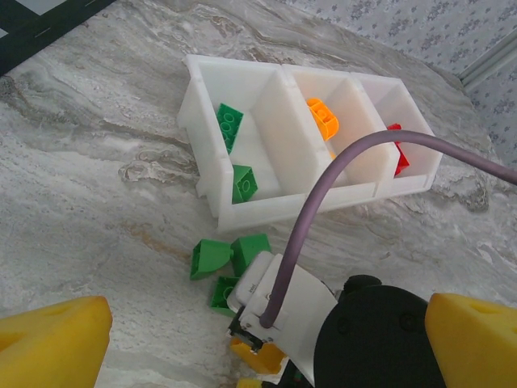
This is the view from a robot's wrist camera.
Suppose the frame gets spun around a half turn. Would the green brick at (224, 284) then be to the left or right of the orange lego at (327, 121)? right
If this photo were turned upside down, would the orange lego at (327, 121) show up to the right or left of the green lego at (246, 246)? left
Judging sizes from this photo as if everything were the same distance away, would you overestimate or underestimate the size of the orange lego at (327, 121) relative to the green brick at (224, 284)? underestimate
